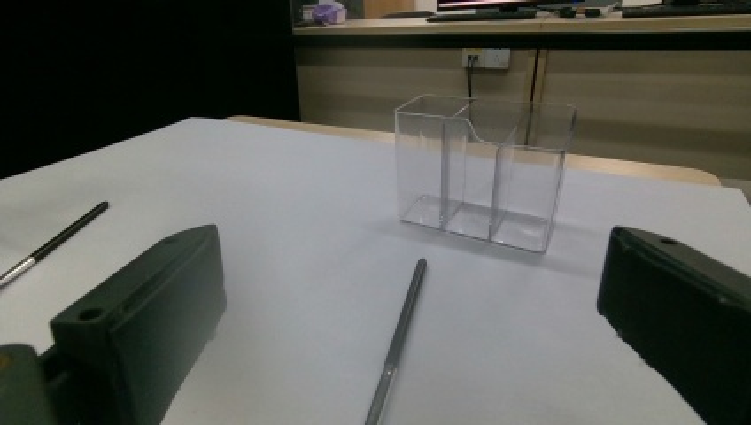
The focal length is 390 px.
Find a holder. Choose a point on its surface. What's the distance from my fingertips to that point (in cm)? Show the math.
Where the fingertips would meet: pixel (405, 233), depth ≈ 11.2 cm
Holder: pixel (480, 147), depth ≈ 28.0 cm
Ahead = object depth - fingertip depth = 28.0 - 11.2 = 16.8 cm
Right of the fingertips ≈ 6.8 cm
Down from the fingertips ≈ -5.3 cm
Distance = √(ahead² + right² + down²) = √(16.8² + 6.8² + (-5.3)²) = 18.9 cm
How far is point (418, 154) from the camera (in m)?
0.309
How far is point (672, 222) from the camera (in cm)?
32.4
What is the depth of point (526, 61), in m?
1.399
